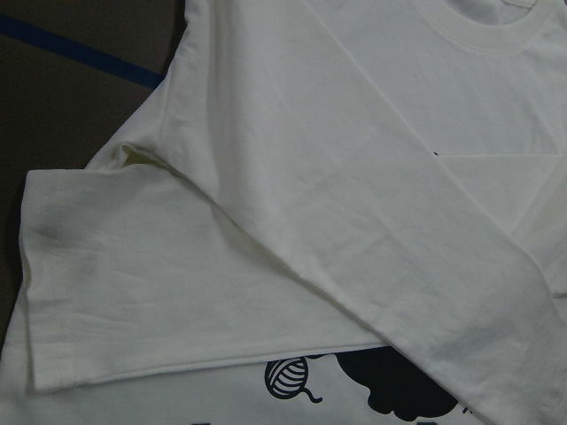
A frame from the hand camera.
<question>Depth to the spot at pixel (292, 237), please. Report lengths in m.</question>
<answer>About 0.27 meters from the camera.</answer>
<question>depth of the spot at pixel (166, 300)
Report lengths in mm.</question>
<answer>It's 237 millimeters away.</answer>
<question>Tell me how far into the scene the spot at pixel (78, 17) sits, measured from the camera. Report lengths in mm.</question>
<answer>Approximately 224 millimeters.</answer>
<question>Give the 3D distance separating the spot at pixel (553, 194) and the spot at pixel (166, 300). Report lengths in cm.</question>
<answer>Roughly 35 centimeters.</answer>
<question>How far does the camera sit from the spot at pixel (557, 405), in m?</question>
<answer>It's roughly 0.37 meters from the lens.</answer>
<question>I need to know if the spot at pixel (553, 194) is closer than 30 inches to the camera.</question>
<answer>Yes</answer>
